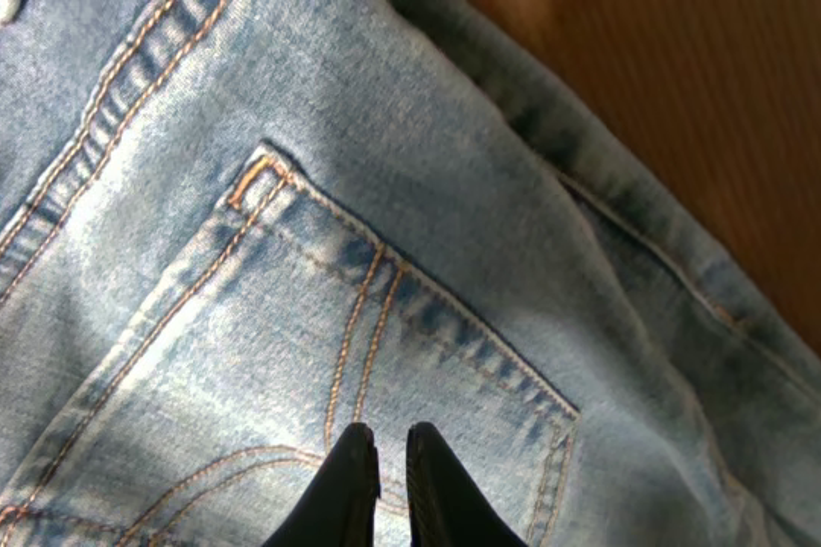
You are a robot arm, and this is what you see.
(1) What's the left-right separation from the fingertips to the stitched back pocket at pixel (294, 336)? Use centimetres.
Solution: Just about 2.2 cm to the left.
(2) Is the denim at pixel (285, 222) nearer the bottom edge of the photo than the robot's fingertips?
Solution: No.
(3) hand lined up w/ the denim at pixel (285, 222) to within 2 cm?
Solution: no
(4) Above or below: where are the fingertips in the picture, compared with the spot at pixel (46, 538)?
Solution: In the picture, the fingertips are above the spot at pixel (46, 538).
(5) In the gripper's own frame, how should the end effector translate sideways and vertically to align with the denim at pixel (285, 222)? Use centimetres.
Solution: Go 2.2 cm to the left and 3.6 cm up.
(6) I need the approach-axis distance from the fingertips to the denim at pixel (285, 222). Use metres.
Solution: Something like 0.027 m.
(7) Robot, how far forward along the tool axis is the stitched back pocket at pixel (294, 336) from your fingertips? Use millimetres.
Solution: Approx. 28 mm.
